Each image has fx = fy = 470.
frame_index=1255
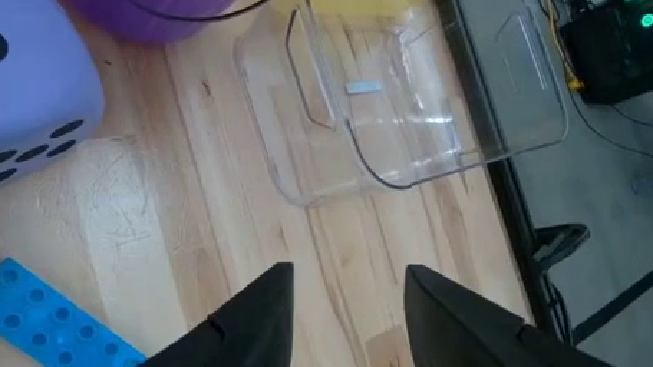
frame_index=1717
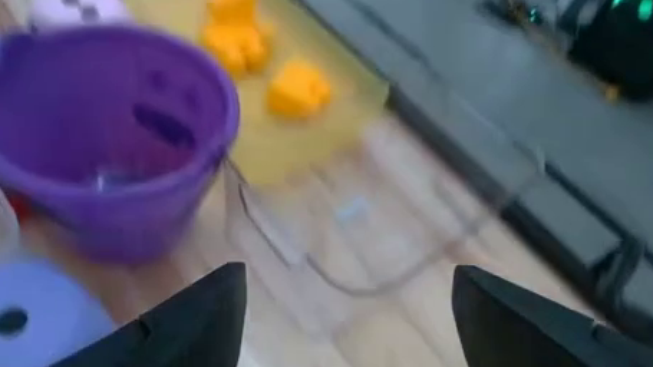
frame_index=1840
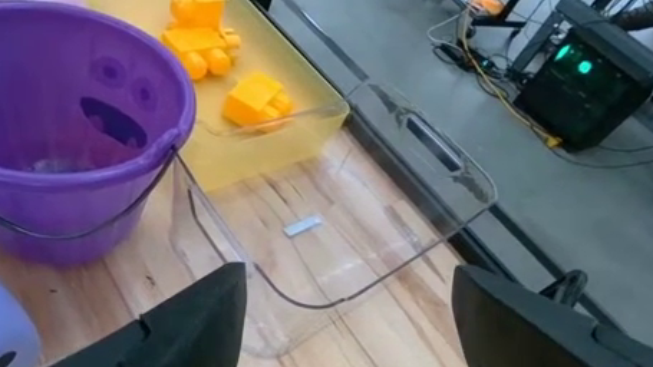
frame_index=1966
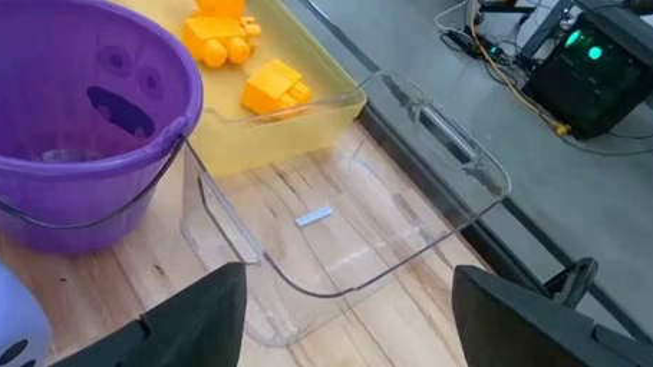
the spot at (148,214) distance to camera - 388 millimetres
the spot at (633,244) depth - 2200 millimetres
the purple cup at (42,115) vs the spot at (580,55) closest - The purple cup at (42,115)
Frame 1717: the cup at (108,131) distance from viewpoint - 393 millimetres
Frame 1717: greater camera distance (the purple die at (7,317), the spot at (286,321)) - The spot at (286,321)
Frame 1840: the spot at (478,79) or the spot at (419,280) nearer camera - The spot at (419,280)
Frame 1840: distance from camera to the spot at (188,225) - 381 millimetres
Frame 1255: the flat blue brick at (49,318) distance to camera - 237 millimetres
